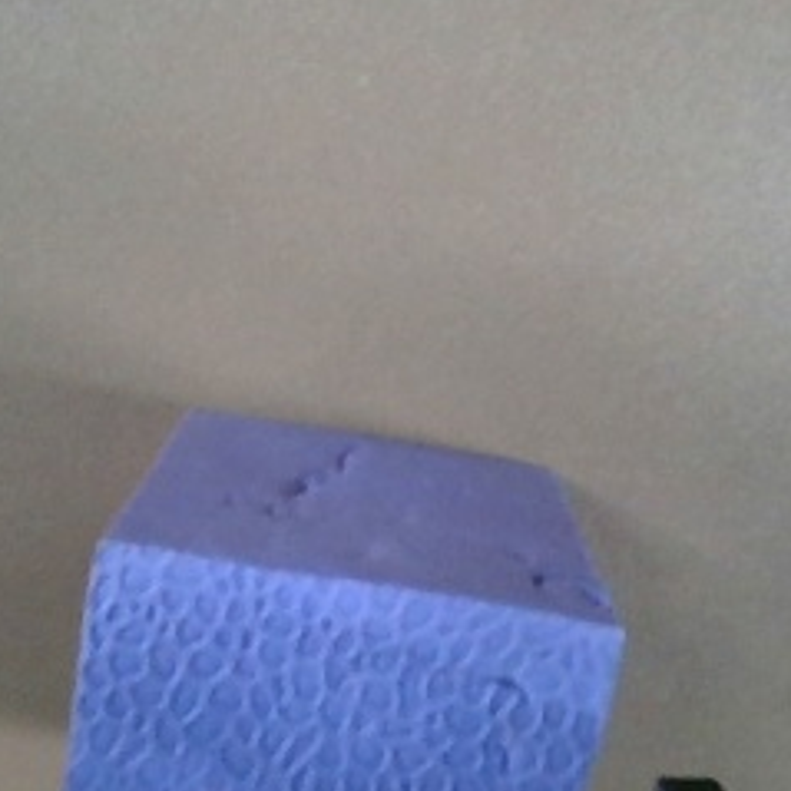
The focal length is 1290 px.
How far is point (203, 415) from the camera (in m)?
0.200
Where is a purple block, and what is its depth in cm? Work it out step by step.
Pixel: (352, 670)
Opposite edges: (78, 695), (583, 781)
Apparent size = √((583 - 78)² + (781 - 695)²) = 512 px
Actual size ≈ 5.8 cm
Depth = focal length · actual size / apparent size = 1290 · 5.8 / 512 = 14.6 cm
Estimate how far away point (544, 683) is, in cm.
14.2
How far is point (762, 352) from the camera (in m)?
0.198
